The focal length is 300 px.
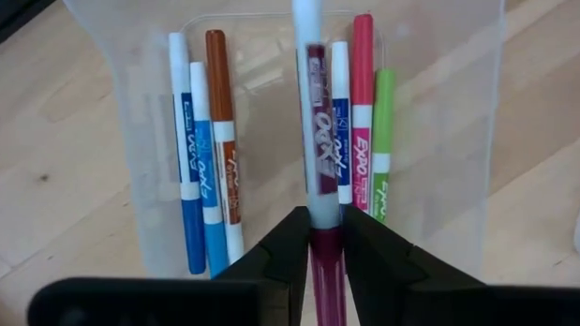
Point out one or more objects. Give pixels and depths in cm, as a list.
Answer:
- maroon marker (320, 174): 9.1 cm
- tub (127, 108): 17.1 cm

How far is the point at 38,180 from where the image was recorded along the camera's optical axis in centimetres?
17.5

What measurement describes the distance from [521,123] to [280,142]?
154 mm

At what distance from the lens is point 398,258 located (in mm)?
67

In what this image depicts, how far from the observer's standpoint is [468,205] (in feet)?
0.656

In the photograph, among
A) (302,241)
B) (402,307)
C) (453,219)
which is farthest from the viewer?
(453,219)

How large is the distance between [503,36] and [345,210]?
165 millimetres

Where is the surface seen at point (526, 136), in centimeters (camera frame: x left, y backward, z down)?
(-15.2, -19.4, -1.7)

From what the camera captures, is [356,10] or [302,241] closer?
[302,241]

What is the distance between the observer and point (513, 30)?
0.182 metres

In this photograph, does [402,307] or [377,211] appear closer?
[402,307]

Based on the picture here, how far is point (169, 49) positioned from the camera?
0.547 feet

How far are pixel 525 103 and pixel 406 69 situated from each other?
82mm

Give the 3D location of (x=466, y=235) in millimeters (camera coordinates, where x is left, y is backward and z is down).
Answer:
(-120, -204, 49)

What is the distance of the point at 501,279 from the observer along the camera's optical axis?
213 millimetres

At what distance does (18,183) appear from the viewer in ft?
0.571

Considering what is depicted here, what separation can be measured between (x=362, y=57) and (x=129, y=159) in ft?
0.472

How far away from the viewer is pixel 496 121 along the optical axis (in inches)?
7.52
